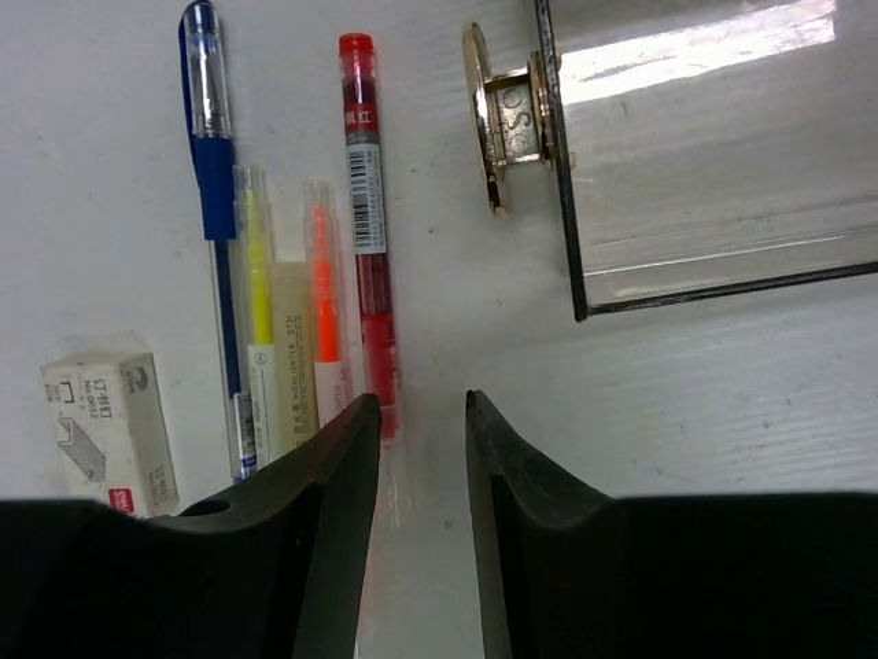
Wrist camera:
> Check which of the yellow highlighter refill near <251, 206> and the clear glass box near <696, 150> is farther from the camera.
yellow highlighter refill
